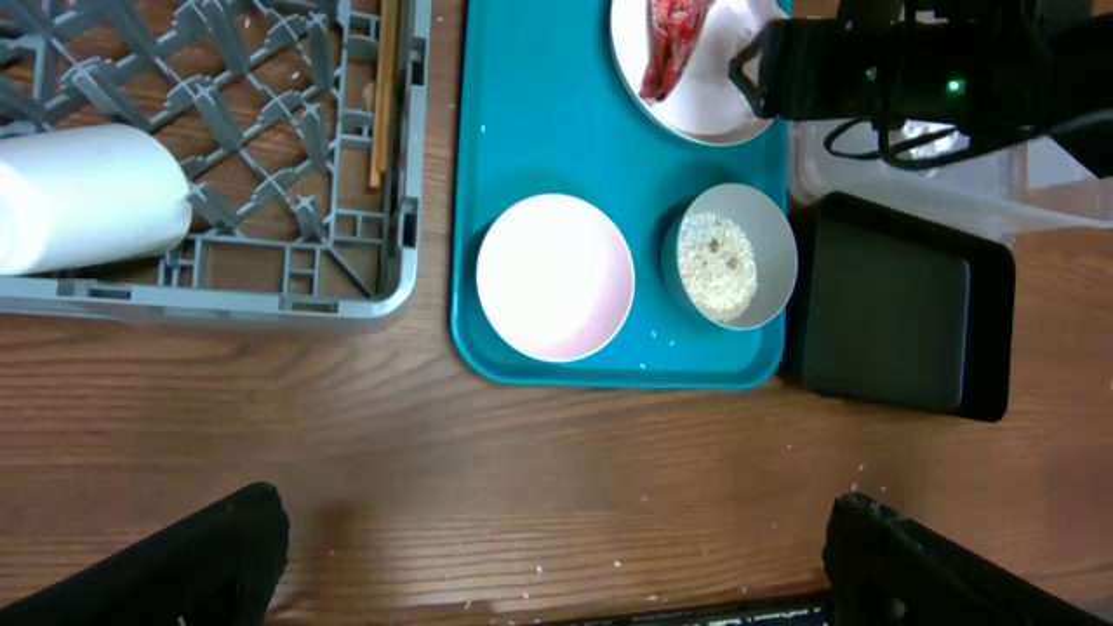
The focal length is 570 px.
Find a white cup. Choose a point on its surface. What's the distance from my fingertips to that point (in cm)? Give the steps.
Where the fingertips would meet: pixel (552, 514), depth ≈ 9.5 cm
White cup: pixel (87, 199), depth ≈ 26.9 cm
Forward = object depth − fingertip depth = 26.9 − 9.5 = 17.4 cm
Right of the fingertips ≈ -22.5 cm
Down from the fingertips ≈ -8.9 cm
Total distance = √(forward² + right² + down²) = √(17.4² + (-22.5)² + (-8.9)²) = 29.8 cm
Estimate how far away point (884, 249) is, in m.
0.58
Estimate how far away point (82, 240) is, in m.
0.27
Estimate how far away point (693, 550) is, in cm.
48.8
